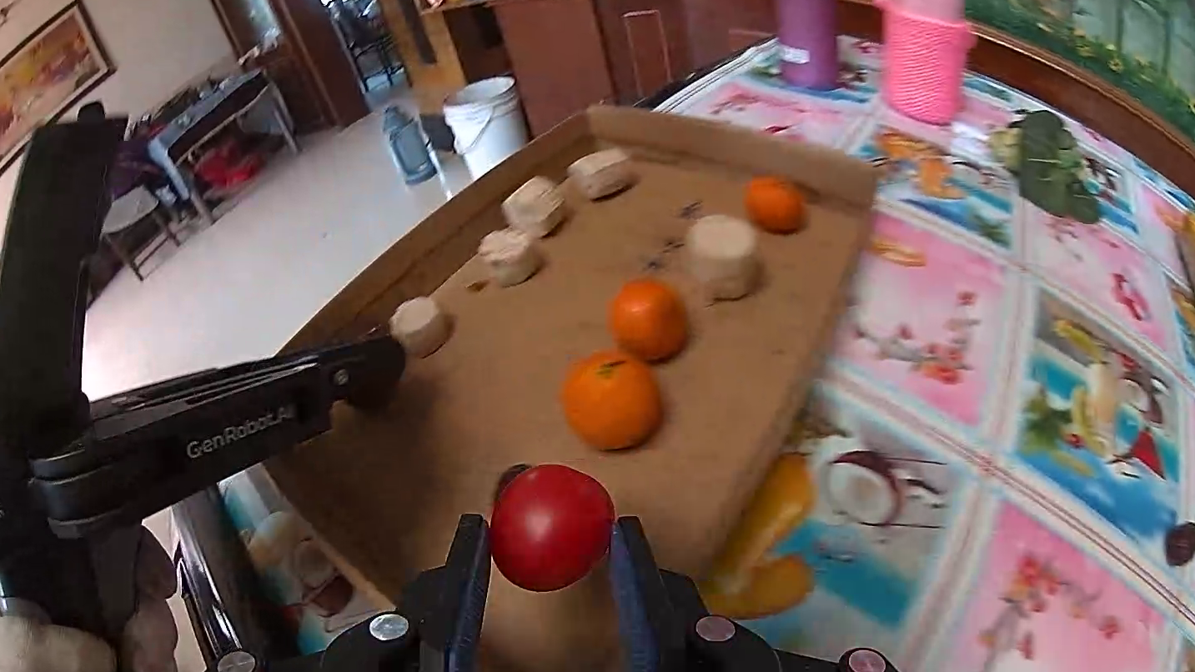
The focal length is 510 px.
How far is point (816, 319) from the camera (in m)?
0.207
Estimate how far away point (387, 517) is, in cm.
19.8
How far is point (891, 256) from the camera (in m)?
0.222
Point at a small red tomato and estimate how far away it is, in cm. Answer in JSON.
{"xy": [549, 525], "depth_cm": 11.5}
